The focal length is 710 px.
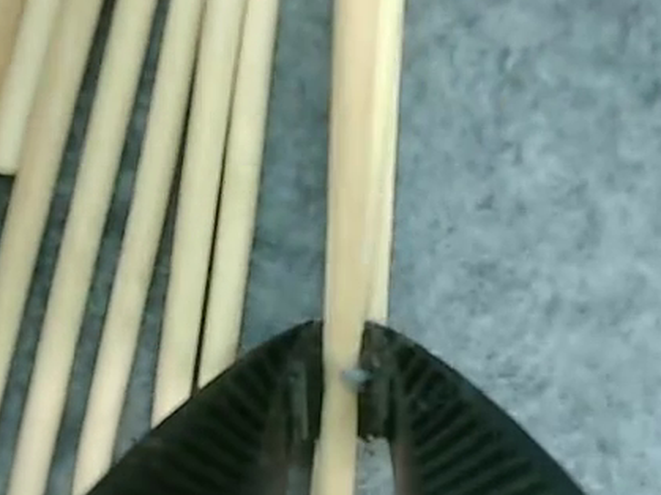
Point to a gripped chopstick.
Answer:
(355, 74)

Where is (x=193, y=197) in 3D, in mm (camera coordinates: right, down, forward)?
(-24, -9, 129)

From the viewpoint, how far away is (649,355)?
130mm

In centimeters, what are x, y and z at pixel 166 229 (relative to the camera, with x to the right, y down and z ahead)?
(-3.0, -0.3, 13.4)

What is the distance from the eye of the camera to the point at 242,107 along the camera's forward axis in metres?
0.126

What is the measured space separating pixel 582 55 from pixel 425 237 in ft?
0.140

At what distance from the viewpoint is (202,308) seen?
0.440 ft

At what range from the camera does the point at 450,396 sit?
0.107 meters

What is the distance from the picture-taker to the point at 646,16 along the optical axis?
0.119m

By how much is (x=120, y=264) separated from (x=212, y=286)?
17mm

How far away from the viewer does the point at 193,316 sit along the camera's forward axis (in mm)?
133

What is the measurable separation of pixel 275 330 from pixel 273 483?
0.127 ft

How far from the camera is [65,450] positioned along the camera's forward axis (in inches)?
5.50

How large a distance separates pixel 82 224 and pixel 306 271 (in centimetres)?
4.0

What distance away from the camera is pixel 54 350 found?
0.134 m
